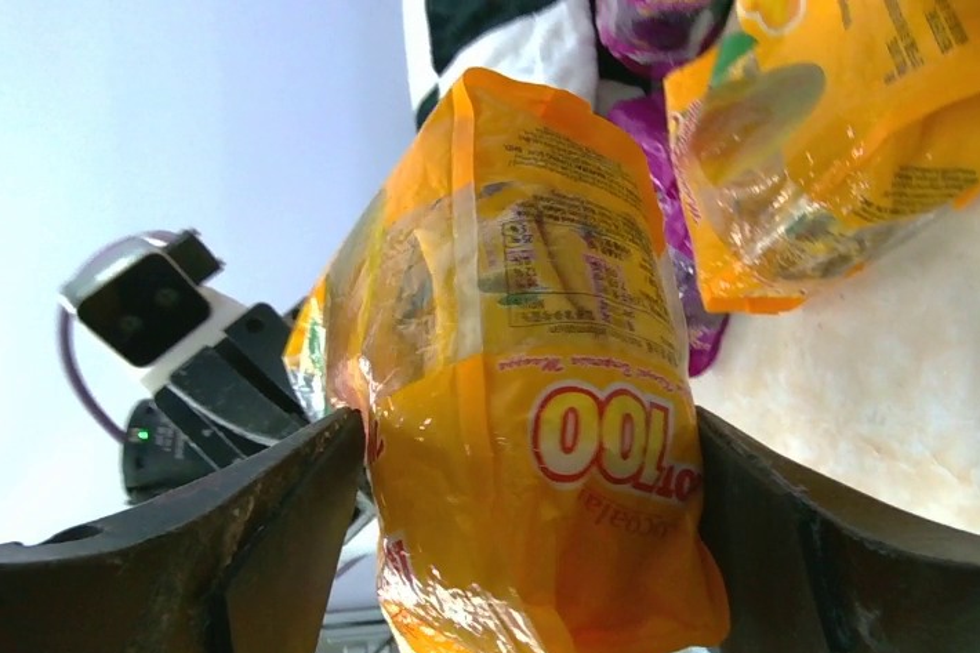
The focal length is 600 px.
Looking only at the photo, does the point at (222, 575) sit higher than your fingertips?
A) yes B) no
B)
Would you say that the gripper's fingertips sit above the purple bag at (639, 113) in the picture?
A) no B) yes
A)
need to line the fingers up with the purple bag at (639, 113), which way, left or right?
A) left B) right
B)
